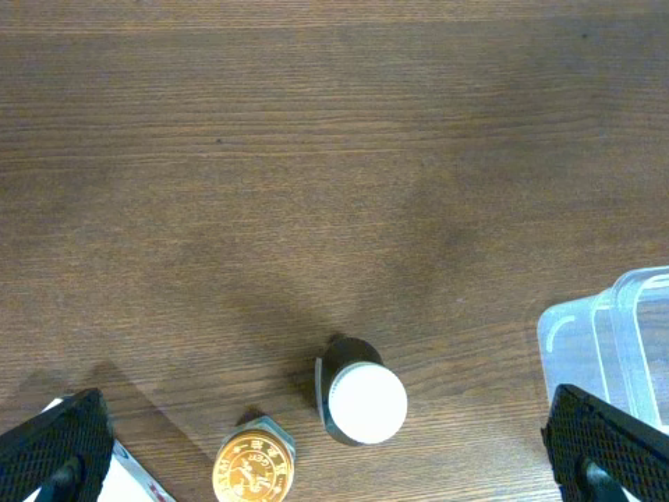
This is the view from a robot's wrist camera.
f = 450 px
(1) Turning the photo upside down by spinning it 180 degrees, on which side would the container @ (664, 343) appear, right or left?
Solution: left
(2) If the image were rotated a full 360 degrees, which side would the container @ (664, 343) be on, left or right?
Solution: right
